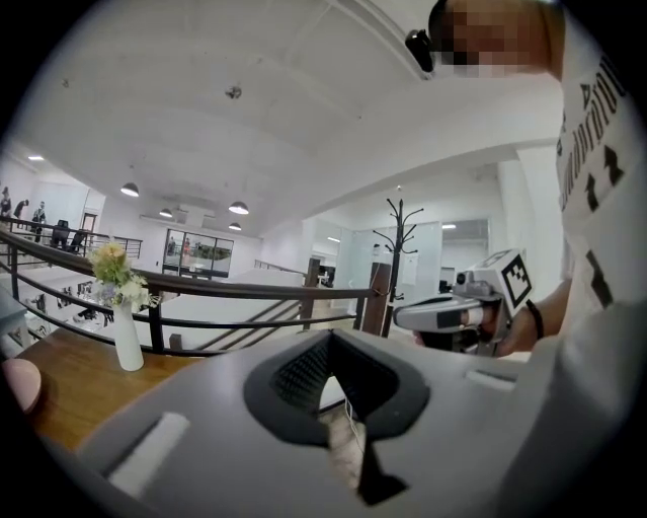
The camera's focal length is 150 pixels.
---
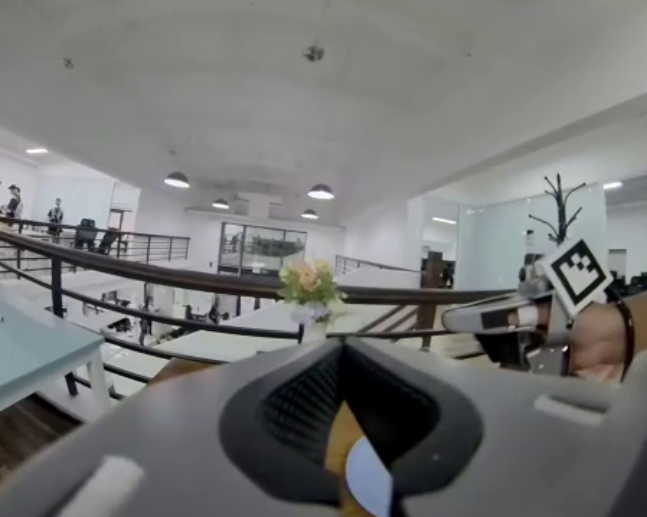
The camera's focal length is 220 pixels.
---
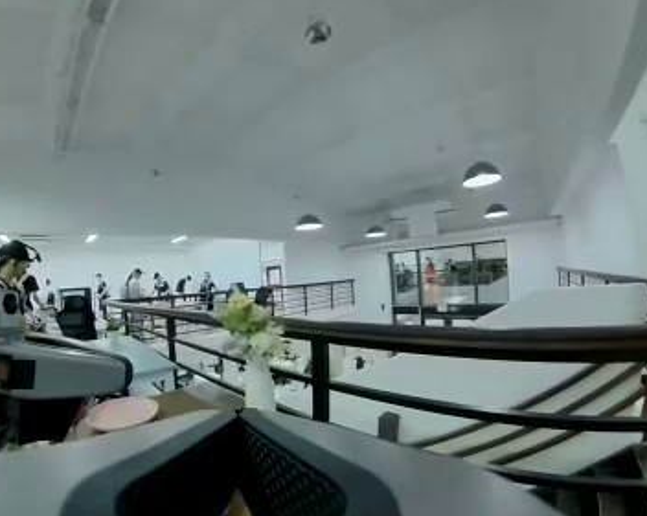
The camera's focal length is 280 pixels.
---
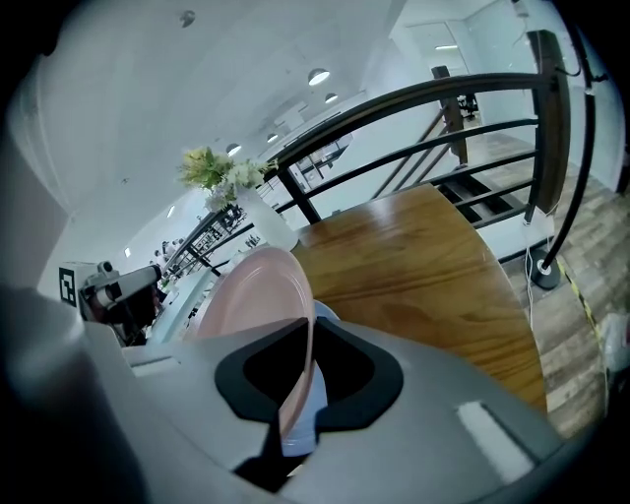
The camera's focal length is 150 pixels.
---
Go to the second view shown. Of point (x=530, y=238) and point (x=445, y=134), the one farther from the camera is point (x=445, y=134).
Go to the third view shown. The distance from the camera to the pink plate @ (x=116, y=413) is 0.7 metres.
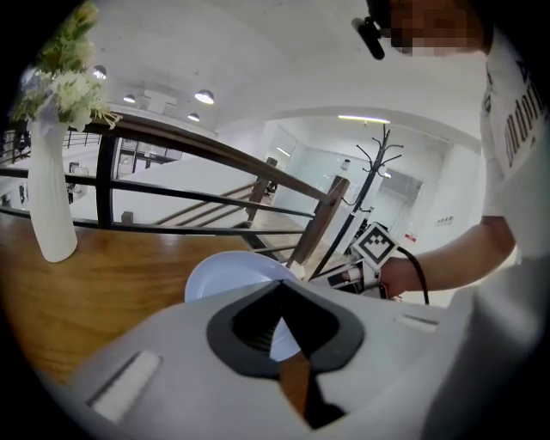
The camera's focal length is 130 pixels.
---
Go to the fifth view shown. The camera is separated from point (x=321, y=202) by 1.2 metres.
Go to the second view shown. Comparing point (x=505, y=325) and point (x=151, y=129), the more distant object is point (x=151, y=129).
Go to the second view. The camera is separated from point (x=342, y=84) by 2.6 metres.
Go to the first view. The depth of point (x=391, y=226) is 3.5 metres.
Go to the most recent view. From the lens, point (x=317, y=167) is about 3.6 metres away.
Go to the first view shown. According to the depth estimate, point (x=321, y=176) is 2.6 metres from the camera.
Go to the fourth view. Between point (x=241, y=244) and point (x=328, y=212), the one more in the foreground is point (x=328, y=212).
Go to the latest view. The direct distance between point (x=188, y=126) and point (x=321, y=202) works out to 7.1 metres.
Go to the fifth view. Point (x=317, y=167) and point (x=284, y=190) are 1.2 metres apart.
